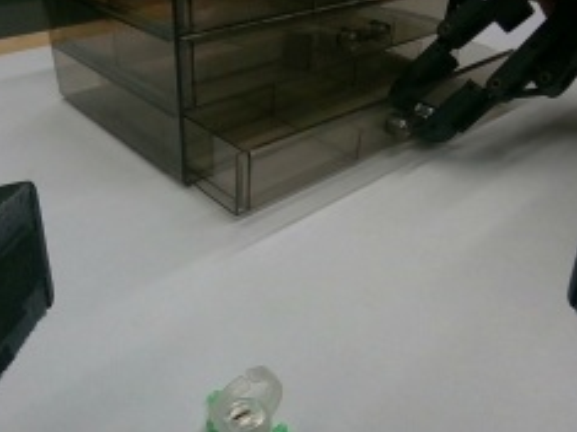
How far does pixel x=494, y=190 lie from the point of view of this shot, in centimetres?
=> 26.7
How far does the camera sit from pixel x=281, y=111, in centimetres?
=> 27.1
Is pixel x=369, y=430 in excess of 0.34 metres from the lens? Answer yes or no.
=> No.
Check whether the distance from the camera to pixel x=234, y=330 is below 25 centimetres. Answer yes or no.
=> Yes.
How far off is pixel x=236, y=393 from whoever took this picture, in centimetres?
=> 12.9
